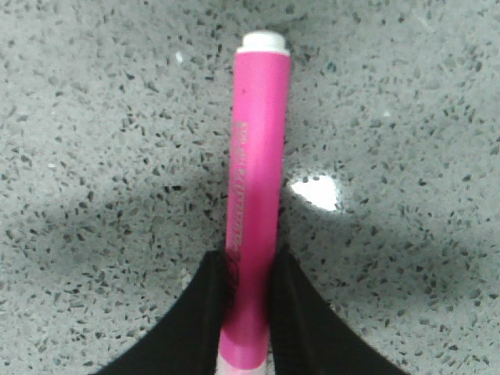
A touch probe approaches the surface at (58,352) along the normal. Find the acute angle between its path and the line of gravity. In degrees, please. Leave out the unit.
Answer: 0
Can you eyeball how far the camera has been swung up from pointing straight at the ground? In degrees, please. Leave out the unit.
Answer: 12
